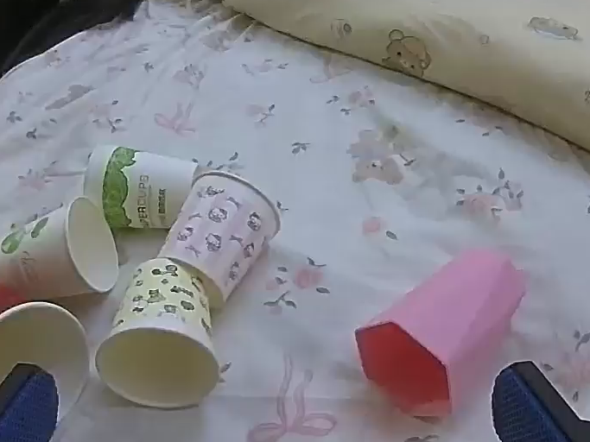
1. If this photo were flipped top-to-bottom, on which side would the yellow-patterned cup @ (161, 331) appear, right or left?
left
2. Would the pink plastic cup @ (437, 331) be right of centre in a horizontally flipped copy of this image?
no
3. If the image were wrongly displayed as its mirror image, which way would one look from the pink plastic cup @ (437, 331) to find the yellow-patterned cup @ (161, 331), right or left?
right
